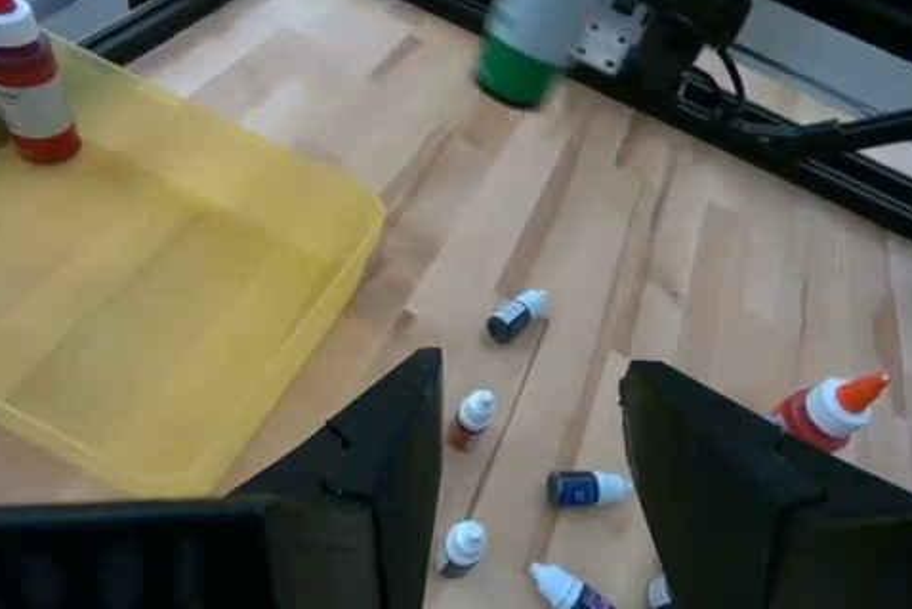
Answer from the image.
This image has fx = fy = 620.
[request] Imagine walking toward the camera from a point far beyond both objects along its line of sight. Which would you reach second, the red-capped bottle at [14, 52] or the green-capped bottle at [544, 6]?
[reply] The green-capped bottle
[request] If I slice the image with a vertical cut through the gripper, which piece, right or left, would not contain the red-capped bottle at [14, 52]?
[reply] Right
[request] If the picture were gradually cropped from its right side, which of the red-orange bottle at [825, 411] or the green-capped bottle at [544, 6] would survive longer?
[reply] The green-capped bottle
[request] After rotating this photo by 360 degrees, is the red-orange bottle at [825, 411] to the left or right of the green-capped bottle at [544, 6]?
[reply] Right
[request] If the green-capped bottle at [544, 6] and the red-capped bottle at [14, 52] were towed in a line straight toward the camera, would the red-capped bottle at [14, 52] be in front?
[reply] No
